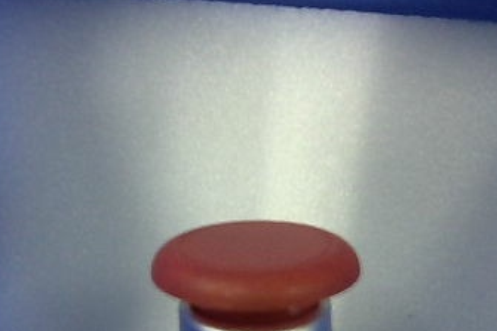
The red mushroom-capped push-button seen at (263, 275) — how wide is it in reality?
roughly 1.6in
